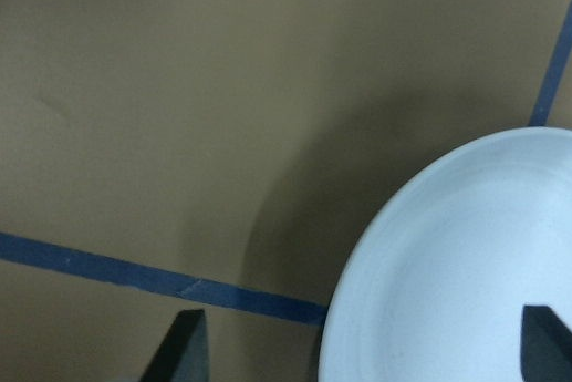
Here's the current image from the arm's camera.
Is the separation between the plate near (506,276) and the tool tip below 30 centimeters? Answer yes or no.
Yes
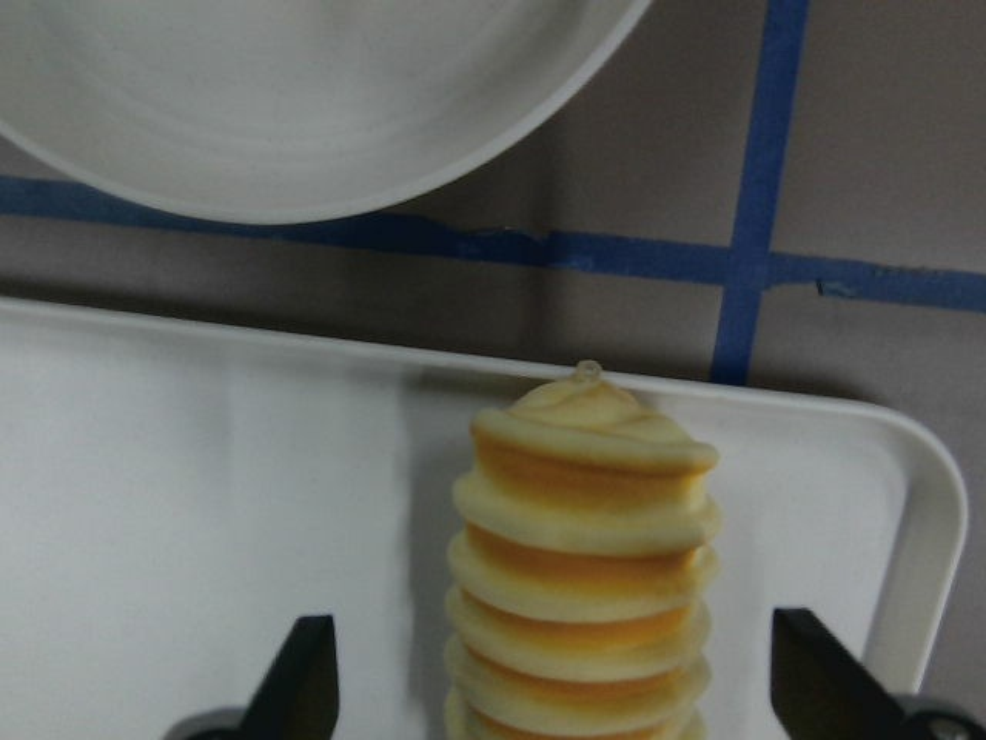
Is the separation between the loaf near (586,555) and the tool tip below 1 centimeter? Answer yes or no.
No
